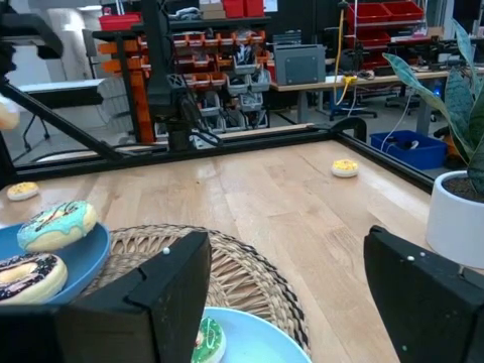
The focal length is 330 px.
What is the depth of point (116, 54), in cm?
233.5
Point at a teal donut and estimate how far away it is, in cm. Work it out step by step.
Location: (59, 218)
Edges: (19, 232), (83, 216)
Apparent span = sqrt((83 - 19)**2 + (232 - 216)**2) = 66 px
Actual span ~ 7.2 cm
Distance from the camera = focal length * actual span / apparent span = 330 * 7.2 / 66 = 36.0 cm
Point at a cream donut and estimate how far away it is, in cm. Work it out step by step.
Location: (22, 191)
Edges: (7, 192), (37, 192)
Apparent span = 37 - 7 = 30 px
Actual span ~ 5.2 cm
Distance from the camera = focal length * actual span / apparent span = 330 * 5.2 / 30 = 57.2 cm
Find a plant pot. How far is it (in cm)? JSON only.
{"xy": [477, 231], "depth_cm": 32.8}
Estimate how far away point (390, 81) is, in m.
2.351
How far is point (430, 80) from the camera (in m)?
2.569
